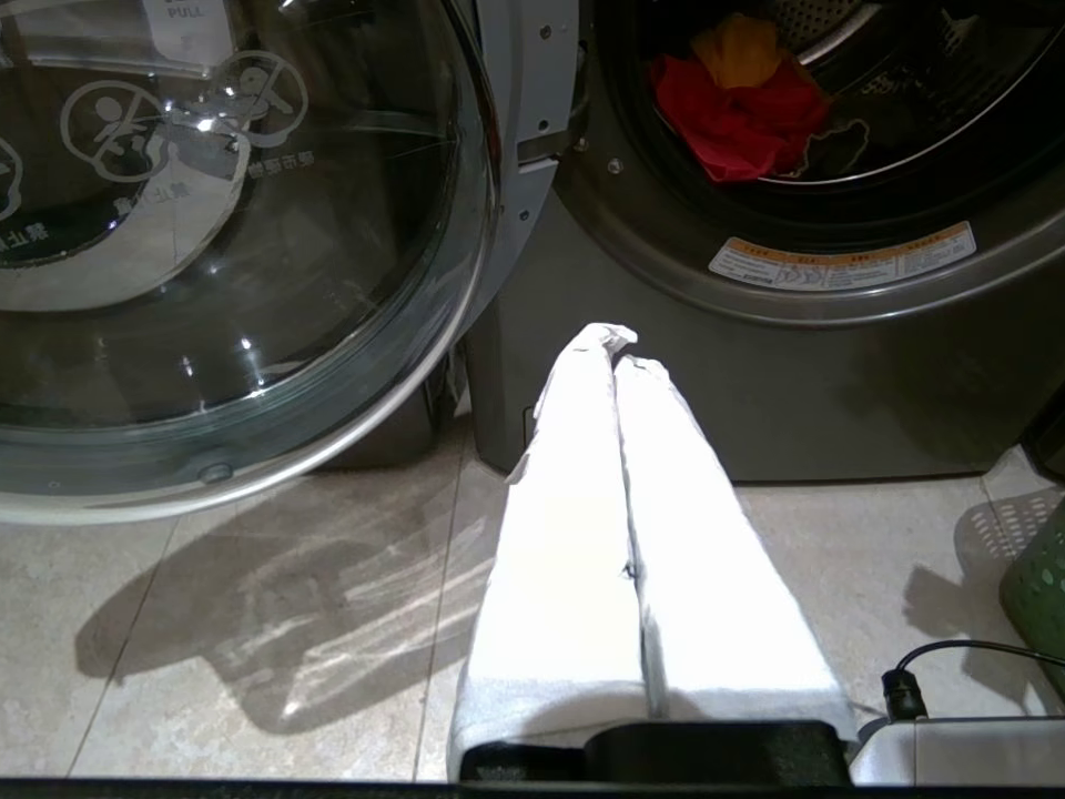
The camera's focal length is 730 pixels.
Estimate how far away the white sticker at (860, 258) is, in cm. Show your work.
Actual span ≈ 23.6 cm
Edges: (709, 269), (976, 251)
Span in pixels = sqrt((976 - 709)^2 + (269 - 251)^2) = 268 px
Depth = focal length * actual span / span in pixels = 730 * 23.6 / 268 = 64.3 cm
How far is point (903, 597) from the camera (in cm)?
79.3
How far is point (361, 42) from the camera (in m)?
0.397
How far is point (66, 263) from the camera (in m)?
0.400
